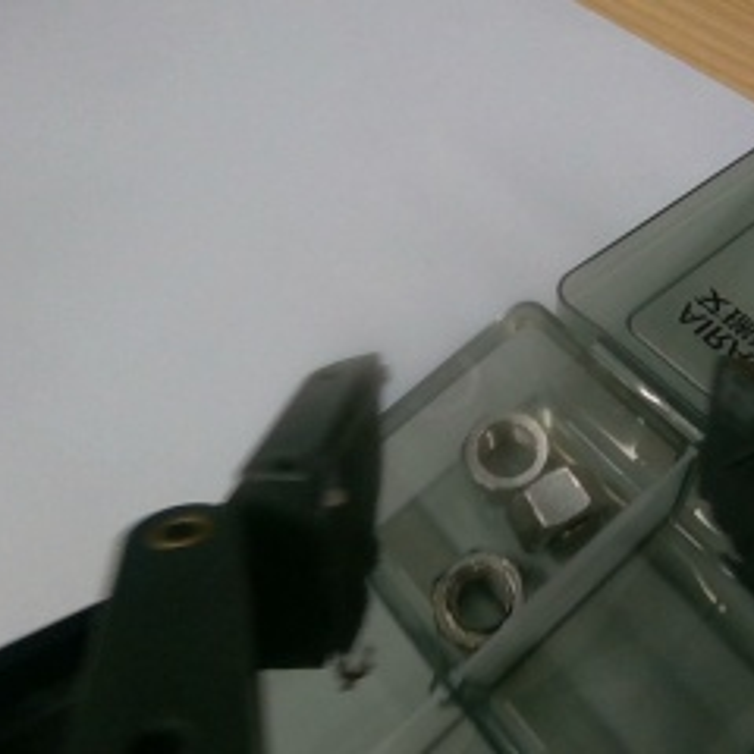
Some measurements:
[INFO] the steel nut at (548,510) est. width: 1.4 centimeters
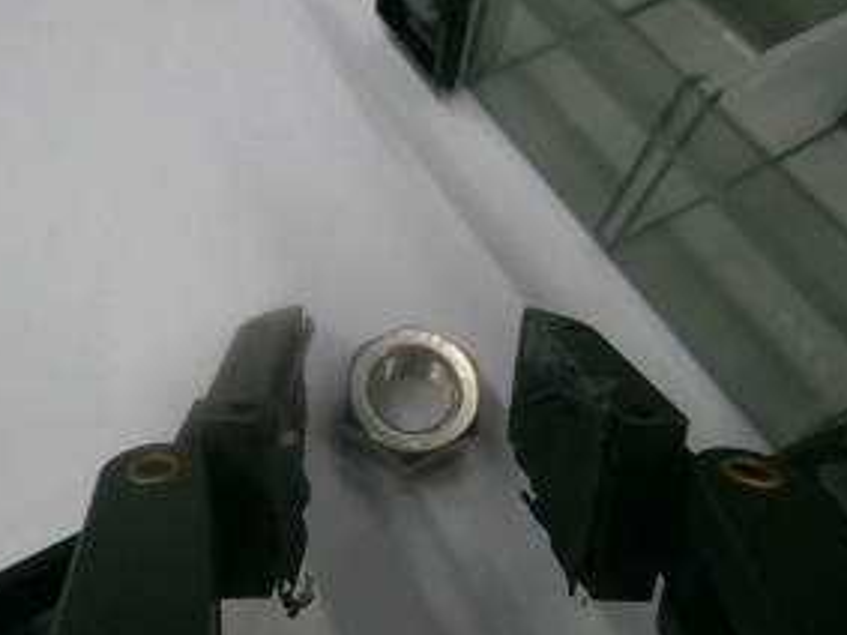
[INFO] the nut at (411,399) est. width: 2.0 centimeters
